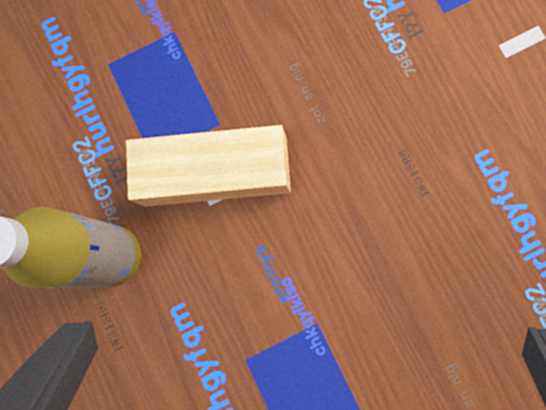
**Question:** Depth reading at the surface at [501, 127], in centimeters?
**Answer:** 48cm.

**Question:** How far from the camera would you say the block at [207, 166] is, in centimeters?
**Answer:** 46cm.

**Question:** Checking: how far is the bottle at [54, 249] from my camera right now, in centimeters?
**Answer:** 37cm.

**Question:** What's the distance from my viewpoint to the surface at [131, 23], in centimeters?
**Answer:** 54cm.

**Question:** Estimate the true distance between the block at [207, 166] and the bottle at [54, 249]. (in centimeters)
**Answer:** 14cm.

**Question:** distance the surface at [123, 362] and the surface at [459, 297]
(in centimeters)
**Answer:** 30cm.

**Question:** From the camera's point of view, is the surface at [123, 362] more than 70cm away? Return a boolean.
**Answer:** False

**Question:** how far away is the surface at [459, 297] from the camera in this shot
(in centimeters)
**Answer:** 46cm.

